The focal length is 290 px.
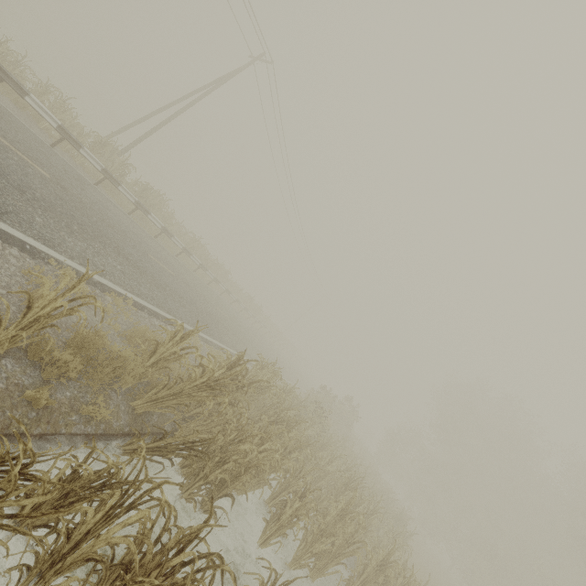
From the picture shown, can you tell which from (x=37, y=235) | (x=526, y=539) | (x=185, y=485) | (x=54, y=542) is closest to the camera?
(x=54, y=542)

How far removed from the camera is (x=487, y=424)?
32875 millimetres

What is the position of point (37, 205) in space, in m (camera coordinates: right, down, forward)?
(-5.48, -1.87, 6.28)

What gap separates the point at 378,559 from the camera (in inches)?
283

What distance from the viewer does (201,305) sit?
13.9 meters

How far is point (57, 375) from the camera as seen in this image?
4020 mm

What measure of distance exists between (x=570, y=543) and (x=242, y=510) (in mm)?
26517

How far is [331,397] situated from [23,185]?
817 inches

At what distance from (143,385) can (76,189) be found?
730cm

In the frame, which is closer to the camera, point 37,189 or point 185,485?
point 185,485

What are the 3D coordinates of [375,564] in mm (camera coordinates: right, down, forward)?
(2031, 6652, 7180)

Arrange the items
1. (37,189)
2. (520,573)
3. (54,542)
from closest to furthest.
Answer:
(54,542)
(37,189)
(520,573)

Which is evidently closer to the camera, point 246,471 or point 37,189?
point 246,471

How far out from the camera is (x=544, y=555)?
2331 centimetres

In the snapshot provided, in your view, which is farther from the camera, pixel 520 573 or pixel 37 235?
pixel 520 573

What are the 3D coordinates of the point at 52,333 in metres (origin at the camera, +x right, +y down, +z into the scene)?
(-3.68, 0.62, 4.48)

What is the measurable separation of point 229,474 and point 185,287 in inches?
378

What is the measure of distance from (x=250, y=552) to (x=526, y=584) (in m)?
31.1

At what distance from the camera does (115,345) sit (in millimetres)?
4586

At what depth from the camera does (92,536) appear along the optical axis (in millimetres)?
2674
